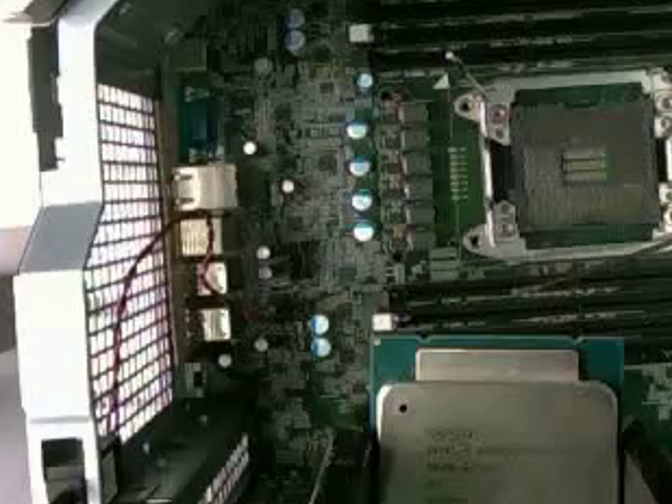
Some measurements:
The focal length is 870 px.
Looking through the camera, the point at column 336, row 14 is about 35 centimetres away.
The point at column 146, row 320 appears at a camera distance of 31 centimetres.
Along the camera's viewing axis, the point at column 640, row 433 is 15 centimetres out.
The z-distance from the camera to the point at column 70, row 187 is 23 centimetres.
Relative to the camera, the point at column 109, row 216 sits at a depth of 27 centimetres.
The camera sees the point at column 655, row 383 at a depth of 35 centimetres.
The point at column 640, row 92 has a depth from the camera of 34 centimetres.
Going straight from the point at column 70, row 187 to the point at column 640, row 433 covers 15 centimetres.
